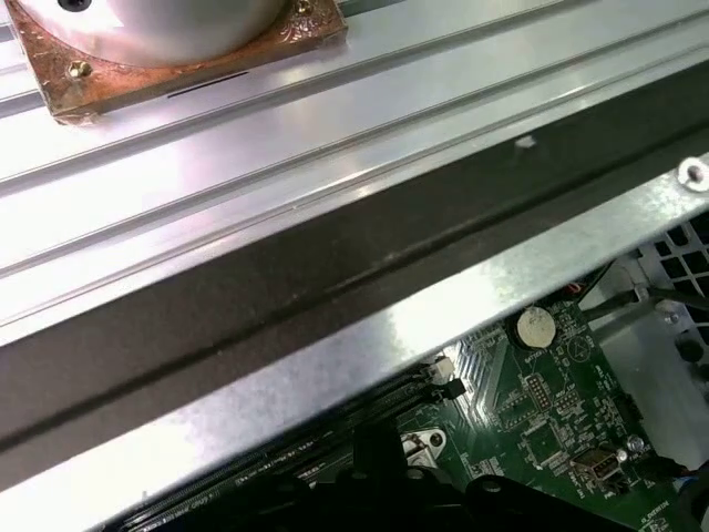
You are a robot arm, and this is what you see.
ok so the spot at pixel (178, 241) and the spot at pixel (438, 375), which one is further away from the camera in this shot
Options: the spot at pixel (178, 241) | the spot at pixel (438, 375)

the spot at pixel (178, 241)

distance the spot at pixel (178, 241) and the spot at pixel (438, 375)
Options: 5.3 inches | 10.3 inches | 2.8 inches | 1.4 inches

5.3 inches

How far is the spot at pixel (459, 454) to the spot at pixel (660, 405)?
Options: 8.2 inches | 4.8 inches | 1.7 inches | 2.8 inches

4.8 inches

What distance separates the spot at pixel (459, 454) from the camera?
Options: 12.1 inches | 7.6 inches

7.6 inches

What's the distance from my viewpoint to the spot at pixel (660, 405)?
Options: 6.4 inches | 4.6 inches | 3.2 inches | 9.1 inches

9.1 inches

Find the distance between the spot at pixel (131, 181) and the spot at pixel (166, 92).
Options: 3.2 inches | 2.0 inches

2.0 inches

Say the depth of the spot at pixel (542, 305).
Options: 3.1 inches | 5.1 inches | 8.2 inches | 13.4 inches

8.2 inches

